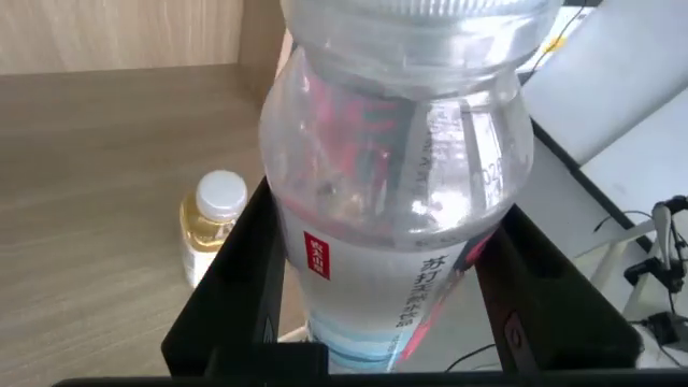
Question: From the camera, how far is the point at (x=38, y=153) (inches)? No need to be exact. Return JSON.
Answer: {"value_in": 18}

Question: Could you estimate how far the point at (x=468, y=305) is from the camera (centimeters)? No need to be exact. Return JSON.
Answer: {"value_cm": 146}

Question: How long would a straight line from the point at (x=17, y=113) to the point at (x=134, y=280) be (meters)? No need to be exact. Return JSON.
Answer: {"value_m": 0.30}

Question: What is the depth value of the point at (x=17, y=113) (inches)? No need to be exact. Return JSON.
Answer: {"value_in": 19}

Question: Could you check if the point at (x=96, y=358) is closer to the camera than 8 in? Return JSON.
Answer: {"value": false}

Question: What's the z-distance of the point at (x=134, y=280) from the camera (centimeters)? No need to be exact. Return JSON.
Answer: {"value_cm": 40}

